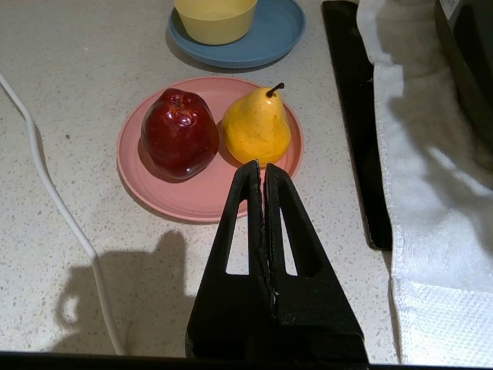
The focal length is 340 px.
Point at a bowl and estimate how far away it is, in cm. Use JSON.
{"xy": [225, 27], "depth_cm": 46.9}
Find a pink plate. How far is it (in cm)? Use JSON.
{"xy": [191, 199], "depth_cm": 35.2}
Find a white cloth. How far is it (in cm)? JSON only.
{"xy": [472, 219], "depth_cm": 33.0}
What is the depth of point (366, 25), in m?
0.514
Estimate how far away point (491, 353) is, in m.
0.273
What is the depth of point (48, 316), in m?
0.294
